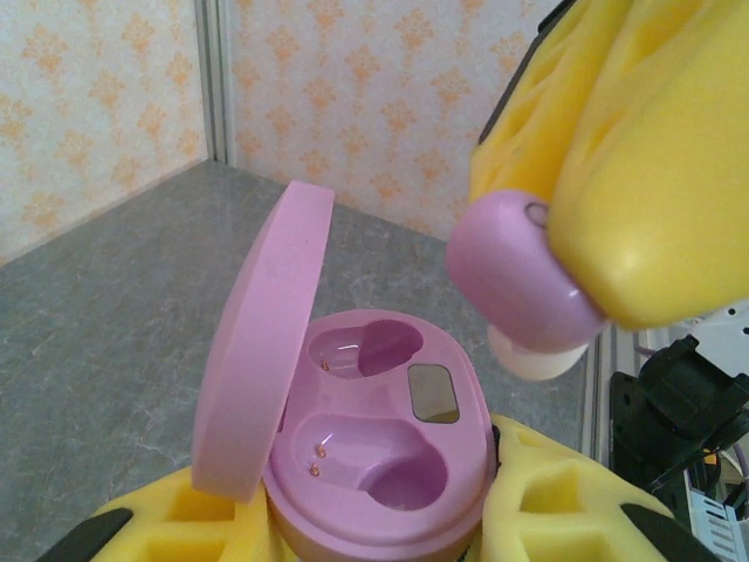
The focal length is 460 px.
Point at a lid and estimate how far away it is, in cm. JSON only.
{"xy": [259, 340], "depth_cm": 5.2}
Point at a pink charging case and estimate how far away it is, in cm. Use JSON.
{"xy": [329, 409], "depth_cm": 8.1}
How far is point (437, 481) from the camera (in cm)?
7.4
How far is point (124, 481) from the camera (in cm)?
39.0
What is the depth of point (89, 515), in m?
0.37
